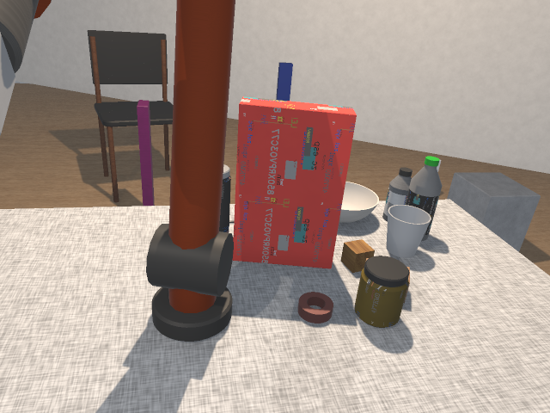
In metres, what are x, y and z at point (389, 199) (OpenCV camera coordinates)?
(0.282, -0.018, 1.034)

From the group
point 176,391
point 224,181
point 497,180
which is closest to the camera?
point 176,391

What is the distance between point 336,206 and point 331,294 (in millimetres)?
161

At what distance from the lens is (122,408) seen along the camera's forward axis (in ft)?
1.764

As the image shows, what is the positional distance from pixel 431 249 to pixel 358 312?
32.6cm

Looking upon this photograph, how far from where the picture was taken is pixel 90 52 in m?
2.370

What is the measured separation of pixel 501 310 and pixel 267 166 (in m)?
0.503

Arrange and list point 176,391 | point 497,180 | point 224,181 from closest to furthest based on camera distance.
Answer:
1. point 176,391
2. point 224,181
3. point 497,180

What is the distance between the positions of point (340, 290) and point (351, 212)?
0.773 ft

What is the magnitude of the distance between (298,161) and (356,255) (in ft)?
0.733

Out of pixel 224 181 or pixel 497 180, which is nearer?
pixel 224 181

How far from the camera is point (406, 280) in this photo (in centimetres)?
67.1

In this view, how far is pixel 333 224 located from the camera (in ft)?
2.637

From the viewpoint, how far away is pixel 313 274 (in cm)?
82.8

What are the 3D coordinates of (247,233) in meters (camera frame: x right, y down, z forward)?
(-0.053, 0.052, 0.820)

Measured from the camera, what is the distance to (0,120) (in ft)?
0.789

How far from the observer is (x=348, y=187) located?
1115mm

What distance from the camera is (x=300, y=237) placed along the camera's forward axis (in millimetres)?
818

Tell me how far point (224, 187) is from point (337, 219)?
0.779 feet

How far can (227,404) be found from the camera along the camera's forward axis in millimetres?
552

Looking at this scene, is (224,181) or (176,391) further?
(224,181)

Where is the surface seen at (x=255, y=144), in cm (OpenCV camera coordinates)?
(-3.3, -10.7, 74.1)
